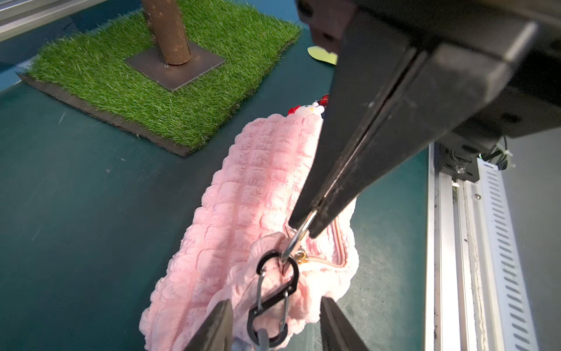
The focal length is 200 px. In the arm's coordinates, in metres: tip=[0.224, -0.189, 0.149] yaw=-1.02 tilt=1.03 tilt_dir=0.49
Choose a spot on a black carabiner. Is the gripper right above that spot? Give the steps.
Black carabiner: pixel (281, 294)
Going straight down, the gripper lands at: (276, 298)
Gap right in the picture ≈ 0.002 m
Gap up in the picture ≈ 0.001 m
Picture right, in the arm's axes = (cos(yaw), sin(yaw)) = (cos(-1.02), sin(-1.02)) = (0.523, -0.852)
Picture up, in the arm's axes = (-sin(yaw), cos(yaw)) = (0.852, 0.523)
Move = gap right × picture right + gap up × picture up = 0.002 × (0.523, -0.852) + 0.001 × (0.852, 0.523) = (0.002, -0.001) m
Target = tip + move = (0.224, -0.189) + (0.002, -0.001) = (0.226, -0.190) m
Length of the move = √(0.002² + (-0.001)²) = 0.002 m
Lined up (within 0.02 m)? 0.002 < 0.02, so yes
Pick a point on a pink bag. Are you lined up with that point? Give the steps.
Pink bag: pixel (238, 227)
Going straight down, the gripper lands at: (276, 298)
Gap right in the picture ≈ -0.028 m
Gap up in the picture ≈ 0.054 m
Picture right, in the arm's axes = (cos(yaw), sin(yaw)) = (cos(-1.02), sin(-1.02)) = (0.523, -0.852)
Picture up, in the arm's axes = (-sin(yaw), cos(yaw)) = (0.852, 0.523)
Move = gap right × picture right + gap up × picture up = -0.028 × (0.523, -0.852) + 0.054 × (0.852, 0.523) = (0.031, 0.052) m
Target = tip + move = (0.224, -0.189) + (0.031, 0.052) = (0.255, -0.137) m
Length of the move = √(0.031² + 0.052²) = 0.061 m
Lined up (within 0.02 m)? 0.061 ≥ 0.02, so no
